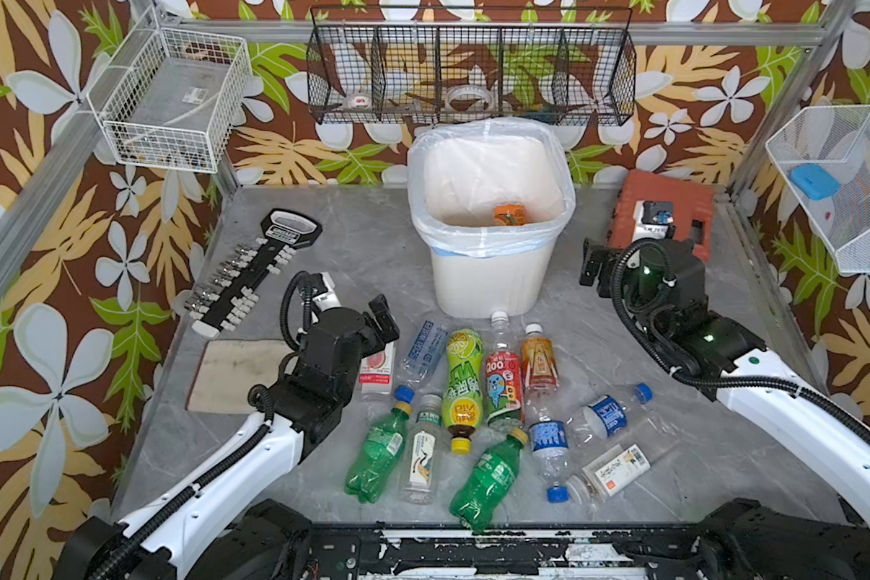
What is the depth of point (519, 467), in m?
0.83
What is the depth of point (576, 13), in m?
0.93
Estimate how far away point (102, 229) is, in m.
0.82
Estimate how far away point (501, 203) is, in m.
1.01
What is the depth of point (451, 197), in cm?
100.1
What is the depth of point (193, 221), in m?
1.11
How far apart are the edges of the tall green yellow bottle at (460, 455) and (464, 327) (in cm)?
20.8
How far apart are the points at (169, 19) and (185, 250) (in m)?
0.44
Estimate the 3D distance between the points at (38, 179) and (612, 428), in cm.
87.7
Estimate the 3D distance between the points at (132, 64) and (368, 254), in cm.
53.0
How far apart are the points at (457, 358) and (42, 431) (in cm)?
58.3
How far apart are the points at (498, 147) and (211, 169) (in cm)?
47.1
